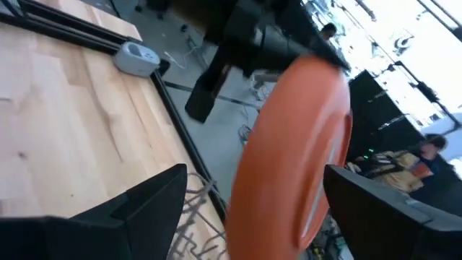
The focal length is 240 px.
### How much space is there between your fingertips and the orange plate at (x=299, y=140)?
4.0 centimetres.

